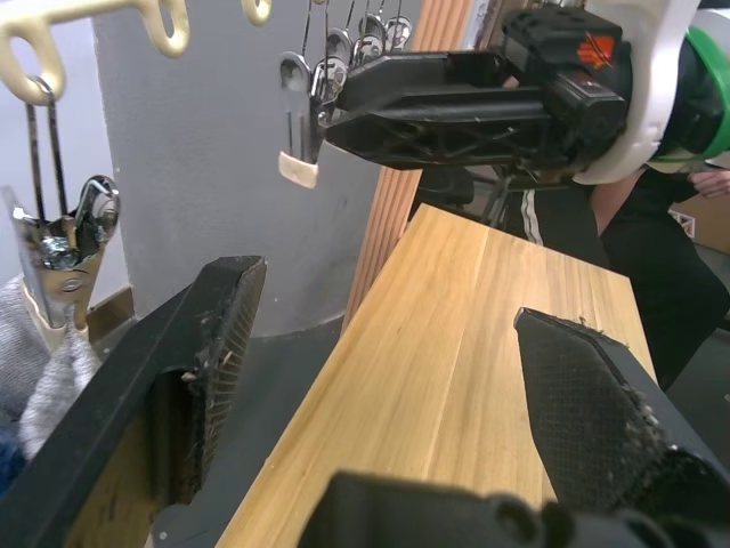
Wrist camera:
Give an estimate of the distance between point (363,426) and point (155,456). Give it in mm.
259 mm.
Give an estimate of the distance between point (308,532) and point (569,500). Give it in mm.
52 mm.
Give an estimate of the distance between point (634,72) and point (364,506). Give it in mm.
160 mm.
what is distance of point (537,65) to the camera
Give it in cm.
14.2 cm.
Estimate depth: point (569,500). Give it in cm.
7.6 cm.
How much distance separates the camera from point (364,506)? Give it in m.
0.041 m.
